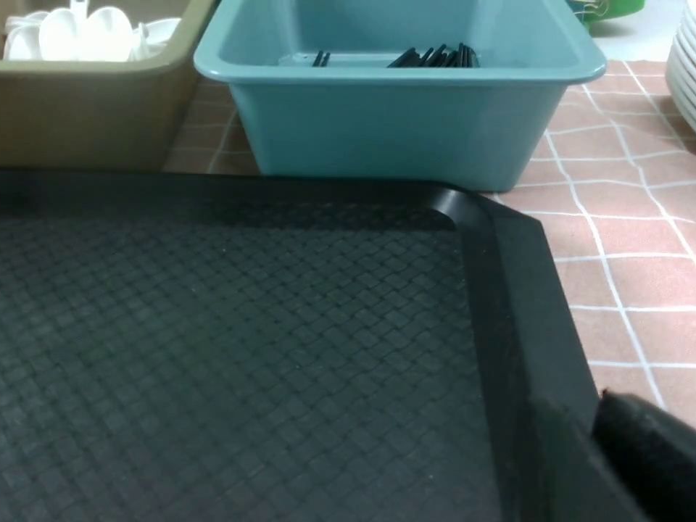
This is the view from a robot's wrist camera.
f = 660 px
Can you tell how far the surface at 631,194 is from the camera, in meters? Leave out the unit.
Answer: 0.432
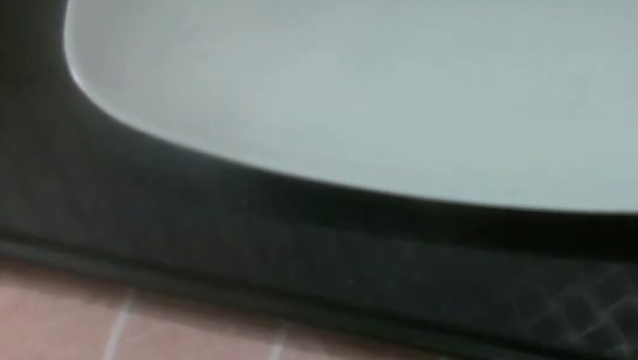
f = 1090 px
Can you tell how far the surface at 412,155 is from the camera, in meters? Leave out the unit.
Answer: 0.329
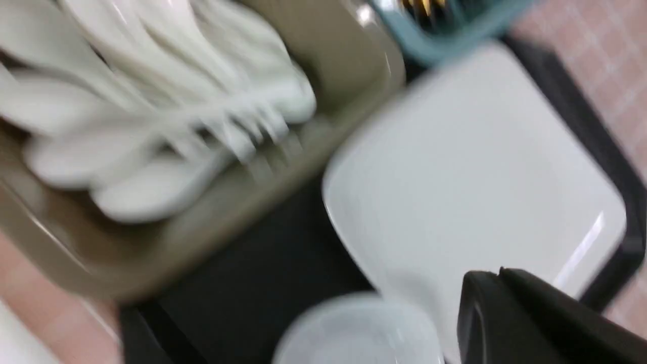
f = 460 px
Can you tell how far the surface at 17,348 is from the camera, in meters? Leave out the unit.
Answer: 0.258
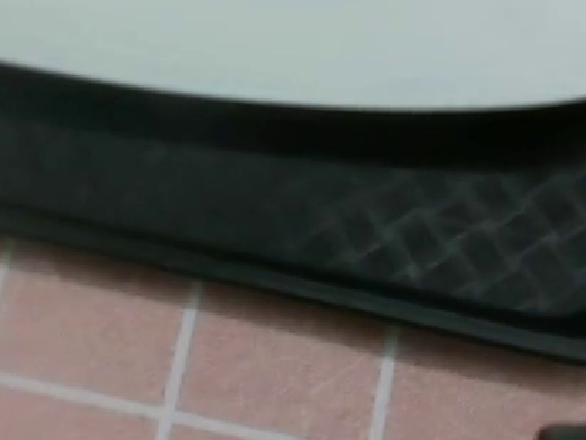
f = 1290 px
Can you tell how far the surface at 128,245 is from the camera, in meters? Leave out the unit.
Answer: 0.316
